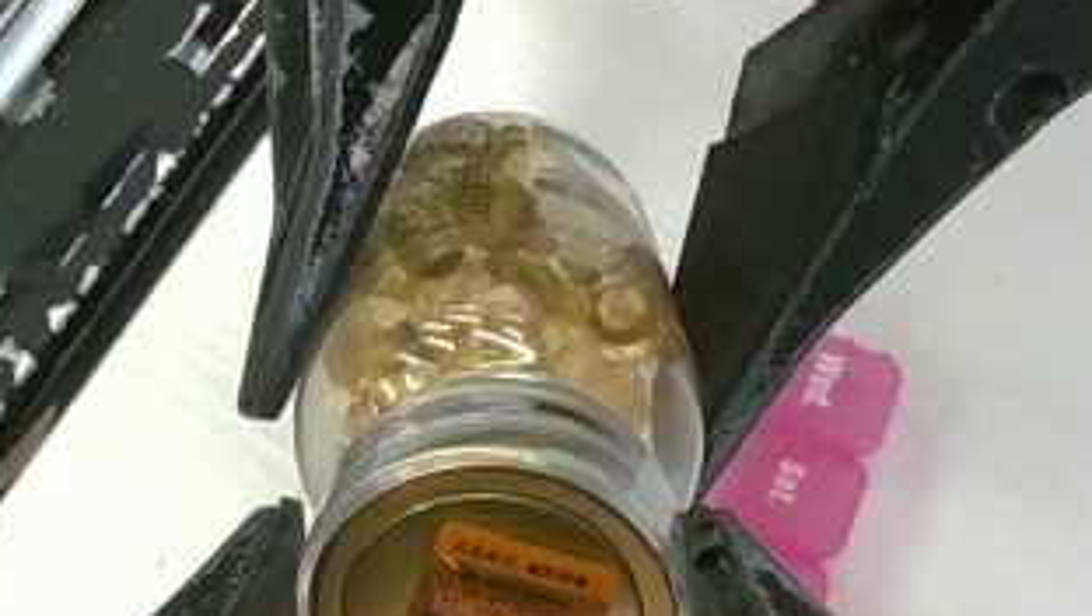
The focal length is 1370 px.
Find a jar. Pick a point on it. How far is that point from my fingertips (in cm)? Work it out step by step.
Where the fingertips would meet: pixel (501, 537), depth ~ 14.9 cm
Jar: pixel (498, 428), depth ~ 13.0 cm
Ahead = object depth - fingertip depth = 13.0 - 14.9 = -1.9 cm
Right of the fingertips ~ 0.0 cm
Down from the fingertips ~ -1.2 cm
Total distance = sqrt(ahead**2 + right**2 + down**2) = sqrt((-1.9)**2 + 0.0**2 + (-1.2)**2) = 2.2 cm
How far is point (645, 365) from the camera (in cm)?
16.2
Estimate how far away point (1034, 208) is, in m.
0.38
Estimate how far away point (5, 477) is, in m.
0.36
